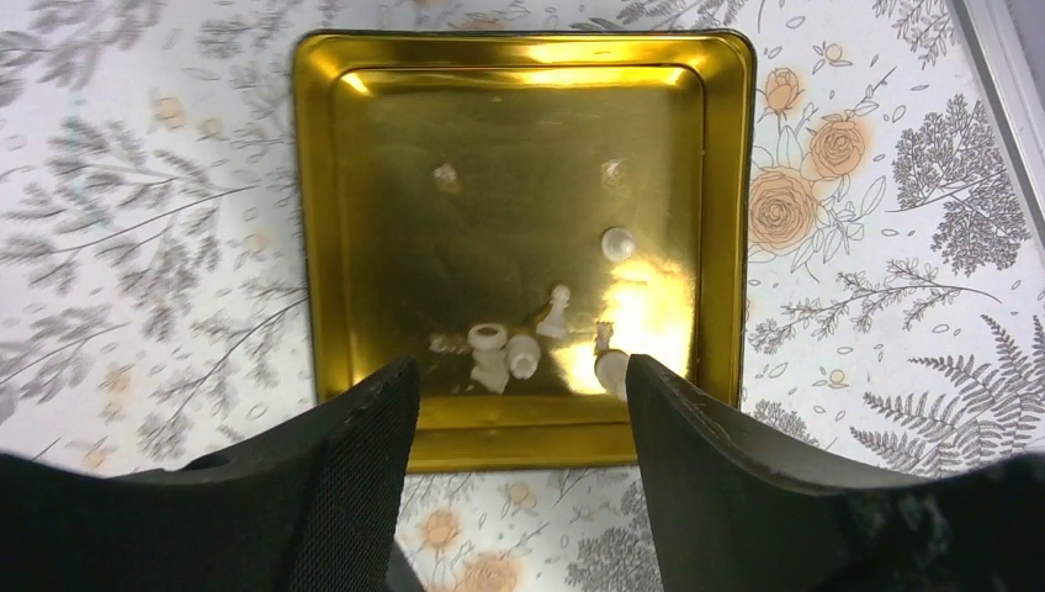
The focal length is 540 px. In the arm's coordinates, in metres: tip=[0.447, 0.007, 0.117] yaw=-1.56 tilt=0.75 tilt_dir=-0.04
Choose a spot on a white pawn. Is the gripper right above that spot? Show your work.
White pawn: at (553, 323)
Where the gripper would land: (517, 313)
Offset right in the image: about 0.017 m
Offset up in the image: about -0.005 m
Image right, in the arm's axes = (cos(yaw), sin(yaw)) = (cos(-1.56), sin(-1.56)) = (0.011, -1.000)
Image up, in the arm's axes = (-sin(yaw), cos(yaw)) = (1.000, 0.011)
Move = offset right * image right + offset up * image up = 0.017 * (0.011, -1.000) + (-0.005) * (1.000, 0.011) = (-0.005, -0.017) m
New position = tip + move = (0.447, 0.007) + (-0.005, -0.017) = (0.442, -0.010) m
Length of the move = sqrt((-0.005)^2 + (-0.017)^2) = 0.018 m
Lined up (within 0.02 m)? 0.018 < 0.02, so yes
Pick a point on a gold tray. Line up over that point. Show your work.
Gold tray: at (491, 144)
Where the gripper would land: (517, 313)
Offset right in the image: about -0.011 m
Offset up in the image: about 0.078 m
Image right, in the arm's axes = (cos(yaw), sin(yaw)) = (cos(-1.56), sin(-1.56)) = (0.011, -1.000)
Image up, in the arm's axes = (-sin(yaw), cos(yaw)) = (1.000, 0.011)
Move = offset right * image right + offset up * image up = -0.011 * (0.011, -1.000) + 0.078 * (1.000, 0.011) = (0.078, 0.012) m
New position = tip + move = (0.447, 0.007) + (0.078, 0.012) = (0.525, 0.019) m
Length of the move = sqrt(0.078^2 + 0.012^2) = 0.079 m
Lined up before moving (within 0.02 m)? 0.079 >= 0.02, so no
